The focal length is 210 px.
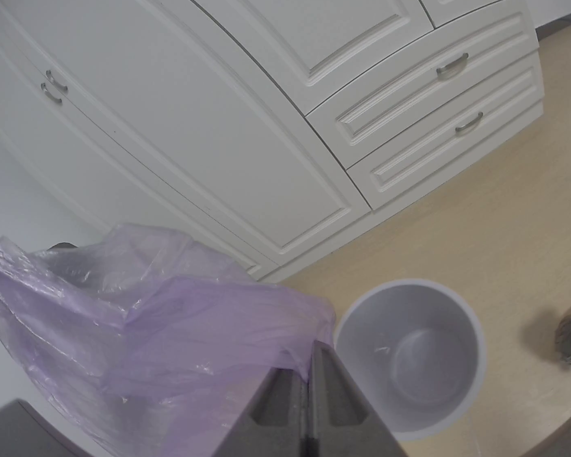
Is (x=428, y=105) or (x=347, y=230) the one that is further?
(x=347, y=230)

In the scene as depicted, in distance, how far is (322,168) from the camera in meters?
0.557

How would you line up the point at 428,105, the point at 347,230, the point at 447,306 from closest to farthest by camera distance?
the point at 447,306 → the point at 428,105 → the point at 347,230

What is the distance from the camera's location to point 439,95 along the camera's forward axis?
0.403m

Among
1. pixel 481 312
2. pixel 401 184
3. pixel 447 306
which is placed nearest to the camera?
pixel 447 306

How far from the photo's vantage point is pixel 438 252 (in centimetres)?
48.5

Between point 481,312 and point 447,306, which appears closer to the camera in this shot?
point 447,306

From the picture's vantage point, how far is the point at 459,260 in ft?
1.415

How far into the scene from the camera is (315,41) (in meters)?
0.359

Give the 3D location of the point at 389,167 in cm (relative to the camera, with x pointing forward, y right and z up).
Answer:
(55.0, 29.6, 17.8)

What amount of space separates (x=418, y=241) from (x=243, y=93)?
2.007ft

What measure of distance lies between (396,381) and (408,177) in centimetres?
55.9

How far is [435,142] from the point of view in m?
0.490

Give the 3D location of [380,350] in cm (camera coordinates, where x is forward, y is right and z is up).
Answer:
(37.9, 19.8, -26.0)

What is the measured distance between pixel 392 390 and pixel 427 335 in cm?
14.6

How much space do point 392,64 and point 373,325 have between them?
22.44 inches

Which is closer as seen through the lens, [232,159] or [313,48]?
[313,48]

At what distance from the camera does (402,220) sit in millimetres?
638

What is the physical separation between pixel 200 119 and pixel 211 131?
0.039 m

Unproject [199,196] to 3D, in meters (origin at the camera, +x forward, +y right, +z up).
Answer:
(0.601, -0.254, 0.095)

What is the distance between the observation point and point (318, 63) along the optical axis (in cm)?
39.1

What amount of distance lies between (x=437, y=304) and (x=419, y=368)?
21.8 centimetres

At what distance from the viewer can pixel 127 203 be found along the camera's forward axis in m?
0.600
